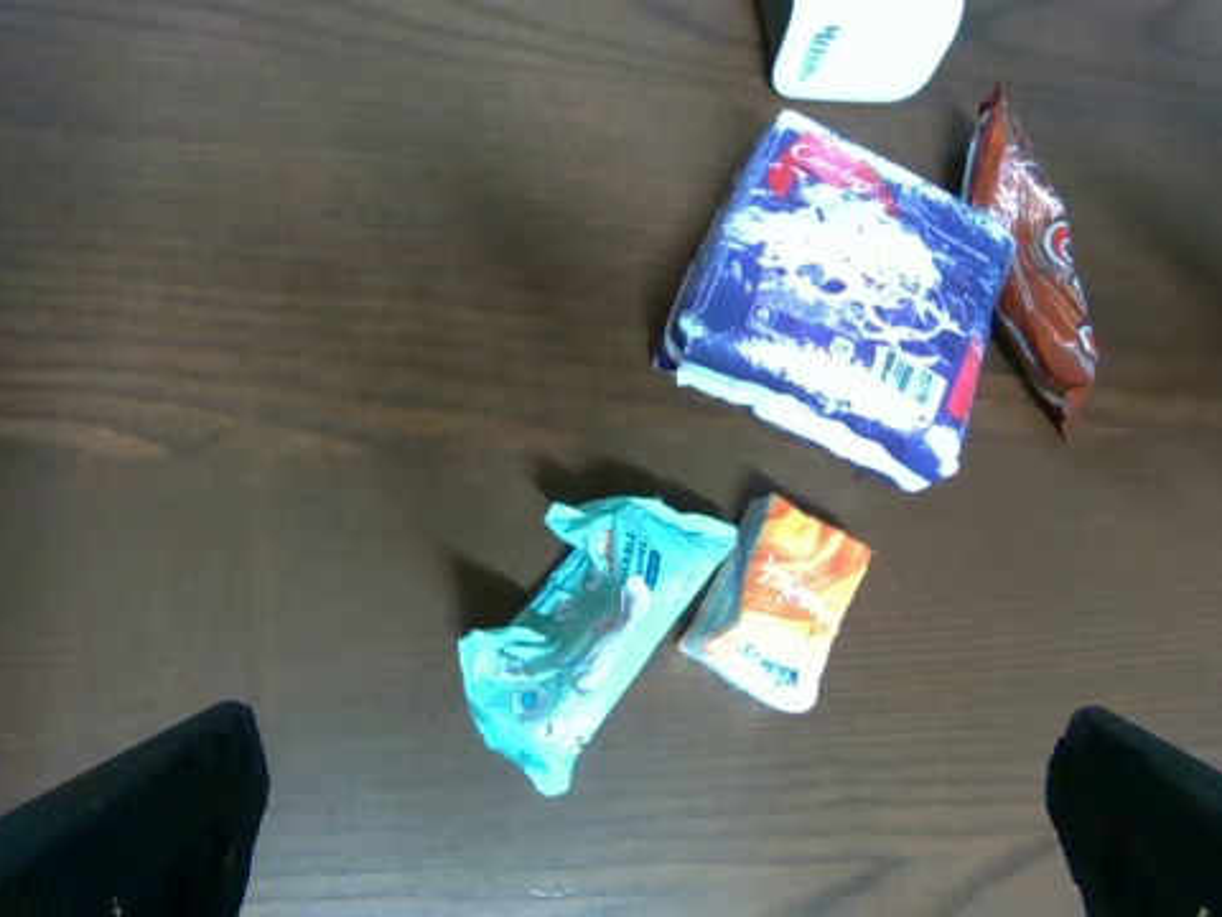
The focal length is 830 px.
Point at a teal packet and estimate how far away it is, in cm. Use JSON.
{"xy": [553, 666], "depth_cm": 29.6}
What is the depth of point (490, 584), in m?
0.333
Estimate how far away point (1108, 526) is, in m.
0.403
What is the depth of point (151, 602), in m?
0.305
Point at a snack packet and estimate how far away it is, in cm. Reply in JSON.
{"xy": [762, 632], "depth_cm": 31.8}
